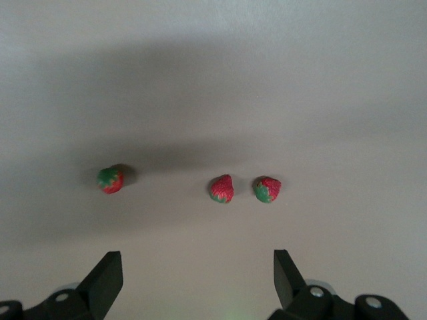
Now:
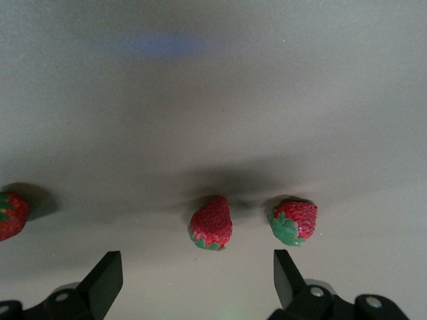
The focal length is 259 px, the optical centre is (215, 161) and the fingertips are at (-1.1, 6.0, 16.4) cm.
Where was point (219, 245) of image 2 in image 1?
[226, 199]
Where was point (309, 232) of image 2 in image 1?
[275, 194]
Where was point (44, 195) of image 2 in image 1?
[132, 171]
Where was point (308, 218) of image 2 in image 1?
[274, 186]
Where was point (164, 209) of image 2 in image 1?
[196, 182]
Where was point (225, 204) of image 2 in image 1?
[230, 178]
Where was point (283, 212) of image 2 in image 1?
[261, 182]
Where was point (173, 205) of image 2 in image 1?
[202, 180]
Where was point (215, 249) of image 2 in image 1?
[224, 201]
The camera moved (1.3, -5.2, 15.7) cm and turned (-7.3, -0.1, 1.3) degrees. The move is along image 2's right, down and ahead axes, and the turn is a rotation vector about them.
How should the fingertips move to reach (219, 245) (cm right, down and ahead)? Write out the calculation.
Match in image 1: (226, 199)
Lens distortion: small
Corrected for the turn = (226, 199) rotated by (7.3, 0.1, -1.3) degrees = (227, 165)
Shift in y = 165 - 245 = -80 px
Pixels from centre = 165 - 161 = 4 px
Depth = (focal length * move down - pixels from centre * move ahead) / shift = (259 * (-5.2) - 4 * 15.7) / (-80) = (-1346.8 - 62.8) / (-80) = -1409.6 / (-80) = 17.6 cm
Right of the camera = (x - centre x) * depth / focal length = (219 - 215) * 17.6 / 259 = 0.3 cm
Down from the camera = (y - centre y) * depth / focal length = (245 - 161) * 17.6 / 259 = 5.7 cm
Offset = (right, down, depth) - fingertips = (0.3, 5.7, 17.6) - (-1.1, 6.0, 16.4) = (1.4, -0.3, 1.2) cm
Would closing now pinch that exact spot? maybe
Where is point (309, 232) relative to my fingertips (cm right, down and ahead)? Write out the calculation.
Match in image 1: (275, 194)
Lens distortion: small
Corrected for the turn = (275, 194) rotated by (7.3, 0.1, -1.3) degrees = (275, 159)
Shift in y = 159 - 232 = -73 px
Pixels from centre = 159 - 161 = -2 px
Depth = (focal length * move down - pixels from centre * move ahead) / shift = (259 * (-5.2) - (-2) * 15.7) / (-73) = (-1346.8 - (-31.4)) / (-73) = -1315.4 / (-73) = 18.0 cm
Right of the camera = (x - centre x) * depth / focal length = (309 - 215) * 18.0 / 259 = 6.5 cm
Down from the camera = (y - centre y) * depth / focal length = (232 - 161) * 18.0 / 259 = 4.9 cm
Offset = (right, down, depth) - fingertips = (6.5, 4.9, 18.0) - (-1.1, 6.0, 16.4) = (7.6, -1.1, 1.6) cm
Would closing now pinch that exact spot? no
